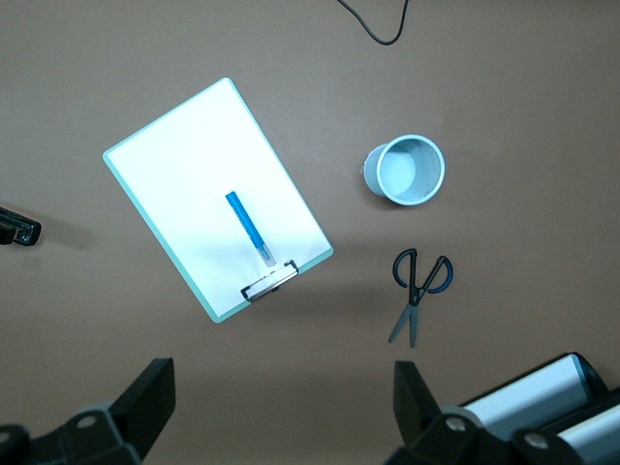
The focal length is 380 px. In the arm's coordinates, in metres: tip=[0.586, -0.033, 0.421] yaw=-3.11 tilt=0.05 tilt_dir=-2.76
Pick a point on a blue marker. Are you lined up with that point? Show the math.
Blue marker: at (265, 254)
Spot straight below the gripper: (290, 245)
Gap right in the picture ≈ -0.037 m
Gap up in the picture ≈ -0.012 m
Picture right, in the arm's axes = (cos(yaw), sin(yaw)) = (cos(-3.11), sin(-3.11)) = (-1.000, -0.032)
Picture up, in the arm's axes = (-sin(yaw), cos(yaw)) = (0.032, -1.000)
Move = gap right · picture right + gap up · picture up = -0.037 · (-1.000, -0.032) + (-0.012) · (0.032, -1.000) = (0.037, 0.013) m
Target = tip + move = (0.586, -0.033) + (0.037, 0.013) = (0.623, -0.020) m
Length of the move = √(0.037² + 0.013²) = 0.039 m
Lined up (within 0.02 m)? 0.039 ≥ 0.02, so no
